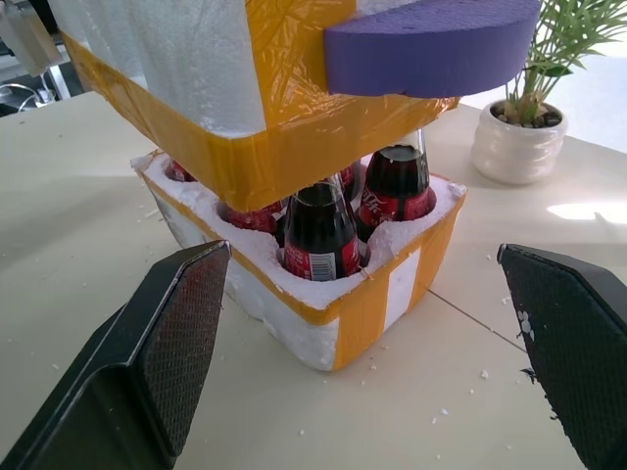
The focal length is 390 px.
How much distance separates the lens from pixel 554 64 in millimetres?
406

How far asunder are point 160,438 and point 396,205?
249mm

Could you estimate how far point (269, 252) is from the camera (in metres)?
0.276

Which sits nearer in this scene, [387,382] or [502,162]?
[387,382]

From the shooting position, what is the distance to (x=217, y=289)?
9.2 centimetres

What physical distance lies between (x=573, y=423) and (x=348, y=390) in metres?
0.245

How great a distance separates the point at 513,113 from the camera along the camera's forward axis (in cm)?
47.1

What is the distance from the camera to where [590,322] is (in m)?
0.068

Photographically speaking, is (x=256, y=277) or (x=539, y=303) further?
(x=256, y=277)

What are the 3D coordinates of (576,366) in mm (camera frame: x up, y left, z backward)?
(-25, -49, -71)

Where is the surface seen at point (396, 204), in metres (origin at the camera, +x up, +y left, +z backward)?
(0.023, -0.064, -0.289)

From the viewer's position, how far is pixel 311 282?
25.0cm

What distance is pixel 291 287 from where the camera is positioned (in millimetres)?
248

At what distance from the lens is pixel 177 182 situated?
341 millimetres

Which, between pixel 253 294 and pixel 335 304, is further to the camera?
pixel 253 294

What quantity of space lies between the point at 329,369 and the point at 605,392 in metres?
0.247

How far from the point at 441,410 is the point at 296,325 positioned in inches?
5.03

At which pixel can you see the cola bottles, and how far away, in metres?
(318, 230), 0.241 metres
